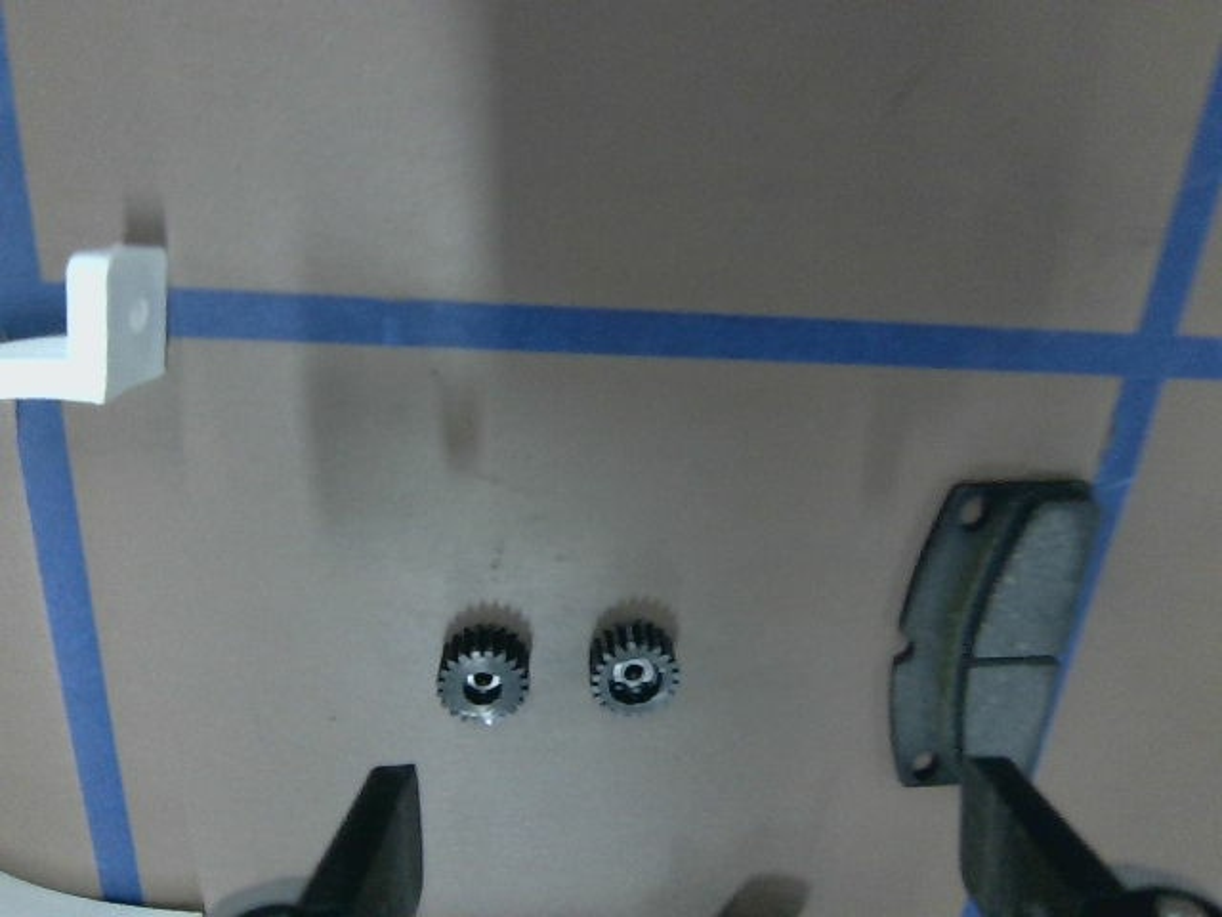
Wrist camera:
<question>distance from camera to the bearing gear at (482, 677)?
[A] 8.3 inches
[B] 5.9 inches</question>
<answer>A</answer>
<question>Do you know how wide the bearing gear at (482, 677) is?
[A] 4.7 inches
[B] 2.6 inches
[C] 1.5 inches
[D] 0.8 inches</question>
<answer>D</answer>
